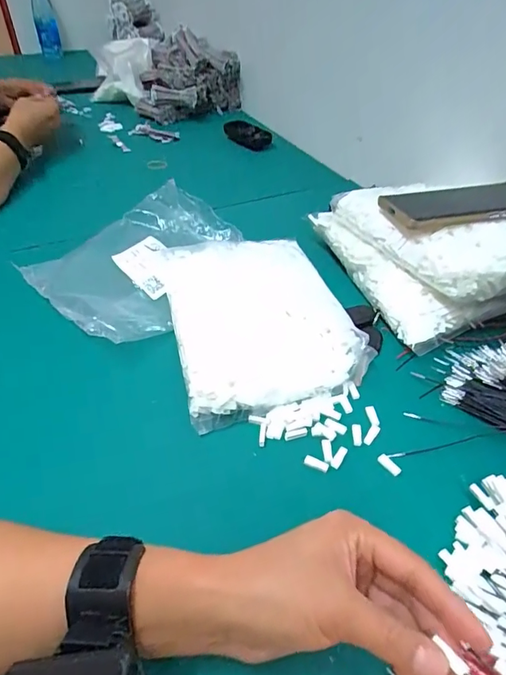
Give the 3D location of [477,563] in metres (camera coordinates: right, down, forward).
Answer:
(0.152, 0.153, 0.305)

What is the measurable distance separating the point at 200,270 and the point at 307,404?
0.202m

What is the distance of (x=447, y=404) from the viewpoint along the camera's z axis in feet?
1.378

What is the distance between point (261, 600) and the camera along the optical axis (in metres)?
0.224

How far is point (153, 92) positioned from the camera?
3.262ft

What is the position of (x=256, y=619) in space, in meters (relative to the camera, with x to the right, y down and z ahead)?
(0.002, 0.138, 0.223)

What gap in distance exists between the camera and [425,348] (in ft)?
1.509

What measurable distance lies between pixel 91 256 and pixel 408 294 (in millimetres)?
373

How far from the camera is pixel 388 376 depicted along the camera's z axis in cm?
45.1

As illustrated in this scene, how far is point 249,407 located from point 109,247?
0.292 m

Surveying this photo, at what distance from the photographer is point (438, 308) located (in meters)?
0.472

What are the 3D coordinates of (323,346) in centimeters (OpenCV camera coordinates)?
(6.9, 0.9, 43.6)

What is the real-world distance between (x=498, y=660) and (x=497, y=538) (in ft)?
0.233

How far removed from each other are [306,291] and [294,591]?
306mm

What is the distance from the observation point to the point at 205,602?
0.229 metres

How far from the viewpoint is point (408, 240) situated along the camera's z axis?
0.476 metres

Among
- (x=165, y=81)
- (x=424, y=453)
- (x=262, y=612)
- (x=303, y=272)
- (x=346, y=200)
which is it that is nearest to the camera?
(x=262, y=612)

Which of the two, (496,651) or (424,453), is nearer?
(496,651)

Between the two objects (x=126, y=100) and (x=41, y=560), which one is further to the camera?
(x=126, y=100)

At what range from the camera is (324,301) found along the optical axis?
469 mm

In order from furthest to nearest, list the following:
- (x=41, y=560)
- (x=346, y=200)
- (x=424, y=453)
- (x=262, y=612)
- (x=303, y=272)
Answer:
(x=346, y=200), (x=303, y=272), (x=424, y=453), (x=41, y=560), (x=262, y=612)

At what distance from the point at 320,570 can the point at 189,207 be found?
19.55 inches

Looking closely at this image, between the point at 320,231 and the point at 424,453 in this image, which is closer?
the point at 424,453
